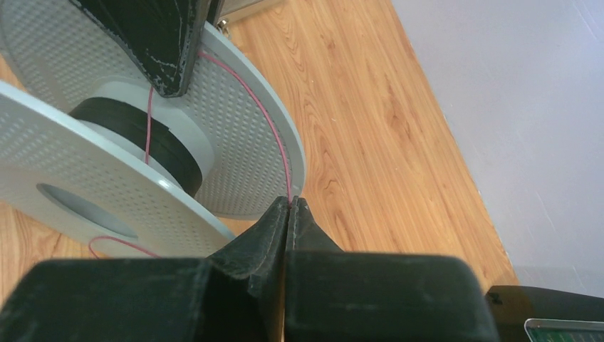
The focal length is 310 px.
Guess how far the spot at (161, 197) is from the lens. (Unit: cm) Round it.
about 11cm
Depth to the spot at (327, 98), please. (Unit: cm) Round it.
about 44cm
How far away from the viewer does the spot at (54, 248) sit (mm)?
about 225mm
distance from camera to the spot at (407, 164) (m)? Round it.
about 0.48m
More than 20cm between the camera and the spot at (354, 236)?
yes
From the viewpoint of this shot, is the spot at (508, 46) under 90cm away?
yes
